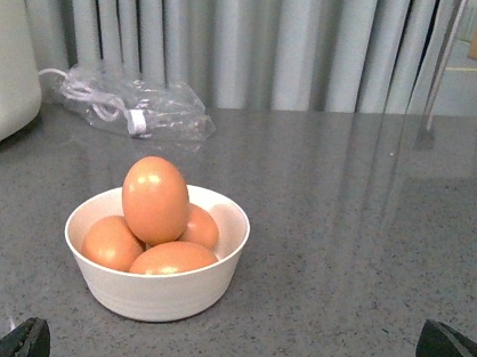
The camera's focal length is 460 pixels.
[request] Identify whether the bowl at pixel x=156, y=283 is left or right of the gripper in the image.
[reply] left
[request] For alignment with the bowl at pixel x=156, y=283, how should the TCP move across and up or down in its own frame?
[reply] 1.0 inches left, 3.2 inches down
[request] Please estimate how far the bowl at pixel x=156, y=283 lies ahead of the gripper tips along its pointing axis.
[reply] approximately 5.0 inches
